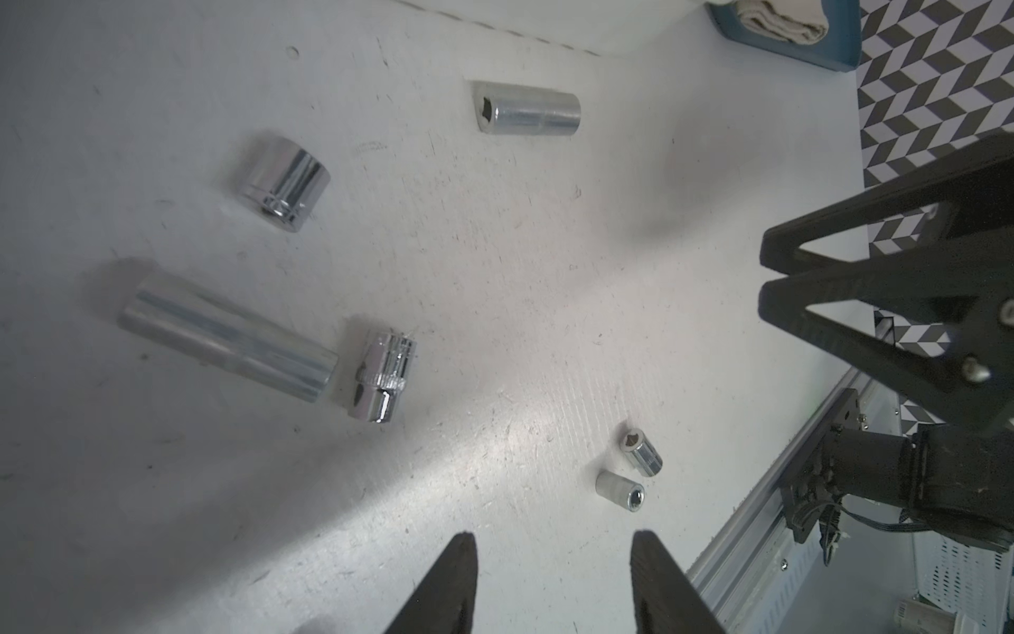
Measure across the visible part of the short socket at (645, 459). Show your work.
Real size ≈ 2.7 cm
Edge pixels: (627, 433), (655, 474)
Size in the image = √((655 − 627)² + (474 − 433)²) = 50 px
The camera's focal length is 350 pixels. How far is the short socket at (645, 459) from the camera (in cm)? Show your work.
Depth = focal length × real size / size in the image = 350 × 2.7 / 50 = 18.9 cm
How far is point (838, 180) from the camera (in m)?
0.406
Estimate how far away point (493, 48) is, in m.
0.158
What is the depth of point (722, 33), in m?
0.264
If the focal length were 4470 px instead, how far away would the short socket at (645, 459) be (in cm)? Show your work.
Depth = focal length × real size / size in the image = 4470 × 2.7 / 50 = 241.4 cm
